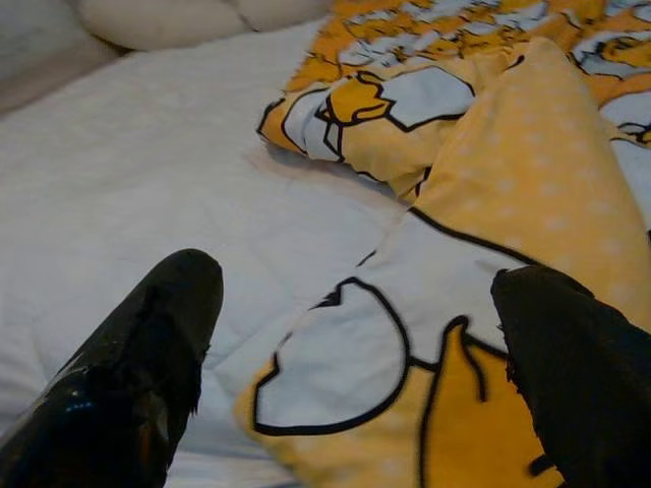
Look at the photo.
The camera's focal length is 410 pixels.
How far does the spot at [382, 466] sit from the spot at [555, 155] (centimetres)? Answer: Approximately 21.8 cm.
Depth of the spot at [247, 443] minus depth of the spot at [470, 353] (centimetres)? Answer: Approximately 3.8 cm.
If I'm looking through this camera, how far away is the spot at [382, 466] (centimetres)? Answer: Approximately 21.7 cm.
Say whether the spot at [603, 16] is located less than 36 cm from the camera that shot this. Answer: No.
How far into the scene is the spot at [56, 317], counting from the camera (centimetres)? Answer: Approximately 37.5 cm.
